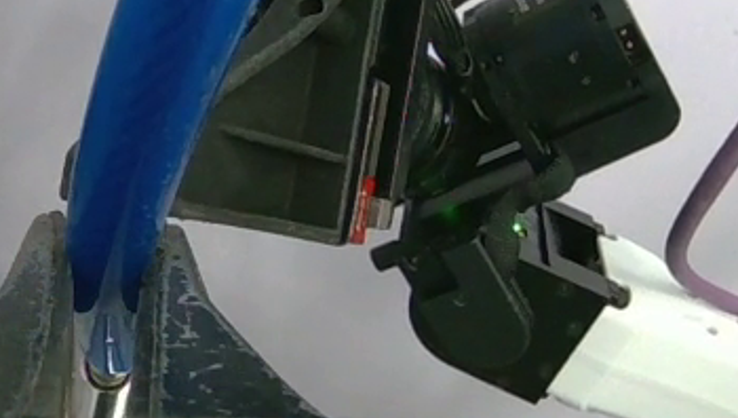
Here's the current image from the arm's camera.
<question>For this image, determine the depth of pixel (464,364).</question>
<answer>From the viewpoint of this photo, pixel (464,364) is 0.376 m away.</answer>
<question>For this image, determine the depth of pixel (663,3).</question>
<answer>From the viewpoint of this photo, pixel (663,3) is 0.612 m away.</answer>
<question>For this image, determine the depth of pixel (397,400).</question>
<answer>From the viewpoint of this photo, pixel (397,400) is 0.804 m away.</answer>
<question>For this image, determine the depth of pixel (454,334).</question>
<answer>From the viewpoint of this photo, pixel (454,334) is 0.369 m away.</answer>
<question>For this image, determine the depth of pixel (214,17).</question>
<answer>From the viewpoint of this photo, pixel (214,17) is 0.083 m away.</answer>
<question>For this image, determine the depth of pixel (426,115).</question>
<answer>From the viewpoint of this photo, pixel (426,115) is 0.317 m away.</answer>
